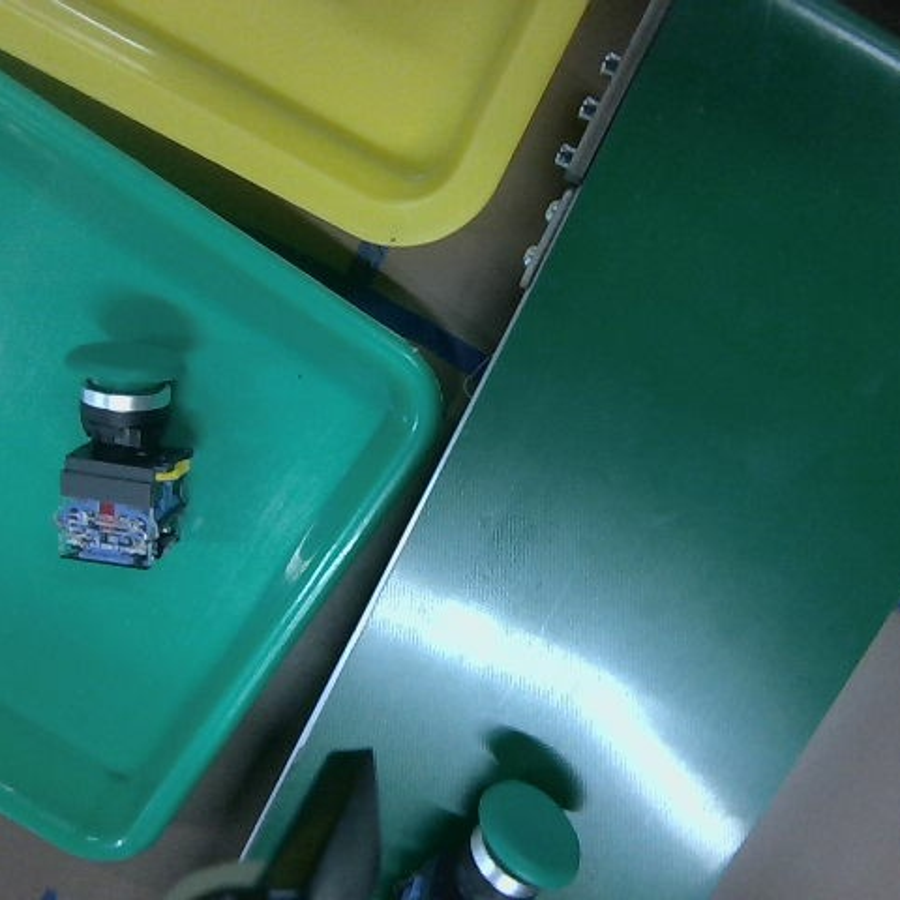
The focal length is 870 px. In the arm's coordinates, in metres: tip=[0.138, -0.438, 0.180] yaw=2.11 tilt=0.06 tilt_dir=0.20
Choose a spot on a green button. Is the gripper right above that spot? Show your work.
Green button: pixel (527, 833)
Spot straight below the gripper: (617, 571)
Error right in the picture ≈ -0.031 m
Error up in the picture ≈ -0.085 m
Picture right, in the arm's axes = (cos(yaw), sin(yaw)) = (cos(2.11), sin(2.11)) = (-0.513, 0.858)
Picture up, in the arm's axes = (-sin(yaw), cos(yaw)) = (-0.858, -0.513)
Move = error right × picture right + error up × picture up = -0.031 × (-0.513, 0.858) + (-0.085) × (-0.858, -0.513) = (0.089, 0.017) m
Goal = tip + move = (0.138, -0.438) + (0.089, 0.017) = (0.227, -0.421) m
Distance to move = √(0.089² + 0.017²) = 0.091 m
Lined up (within 0.02 m)? 0.091 ≥ 0.02, so no
